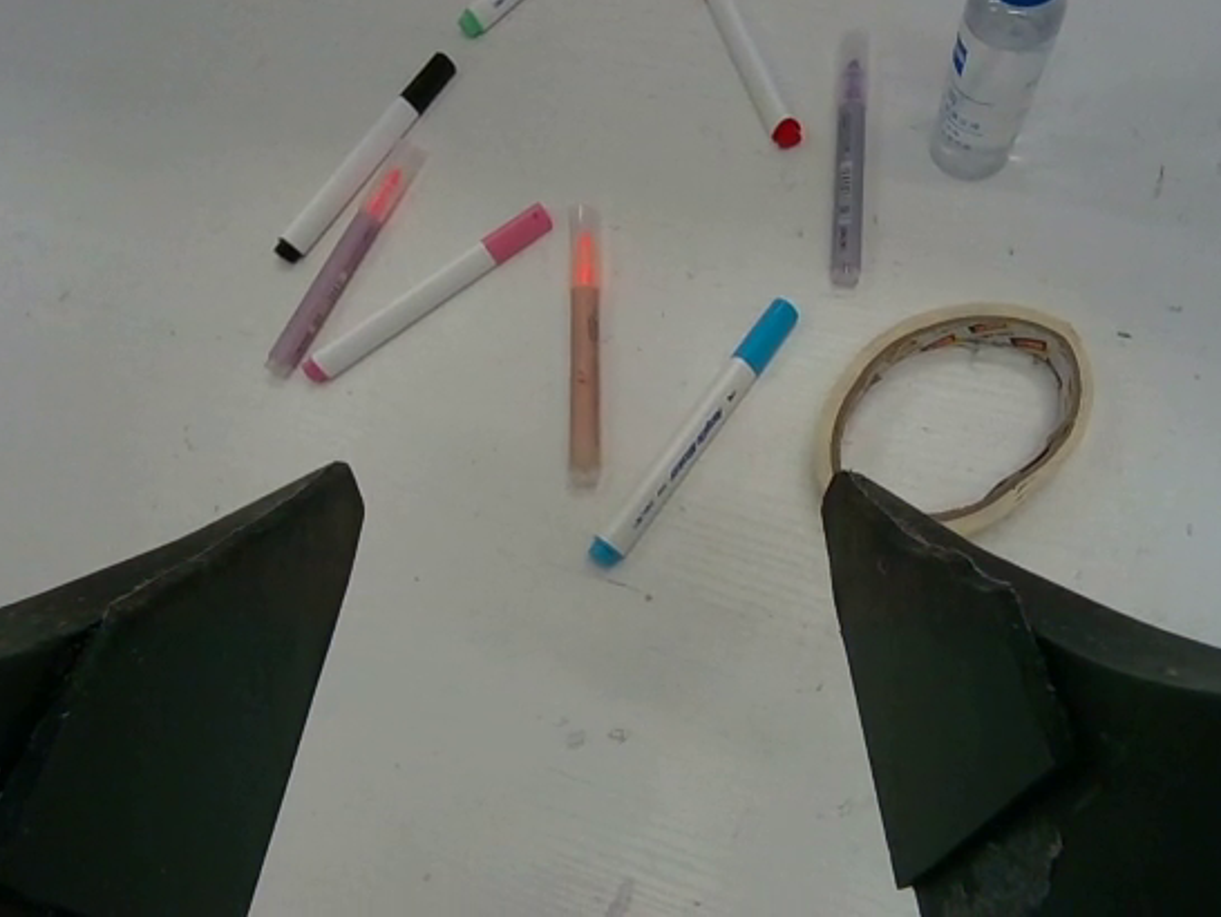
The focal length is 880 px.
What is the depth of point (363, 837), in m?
0.308
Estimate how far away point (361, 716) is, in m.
0.322
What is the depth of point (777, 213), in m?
0.364
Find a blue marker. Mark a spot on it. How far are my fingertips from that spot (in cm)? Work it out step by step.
Where the fingertips would meet: at (589, 491), depth ≈ 14.9 cm
Blue marker: at (772, 329), depth ≈ 33.7 cm
Ahead = object depth − fingertip depth = 33.7 − 14.9 = 18.8 cm
Right of the fingertips ≈ 6.2 cm
Down from the fingertips ≈ -4.1 cm
Total distance = √(ahead² + right² + down²) = √(18.8² + 6.2² + (-4.1)²) = 20.2 cm
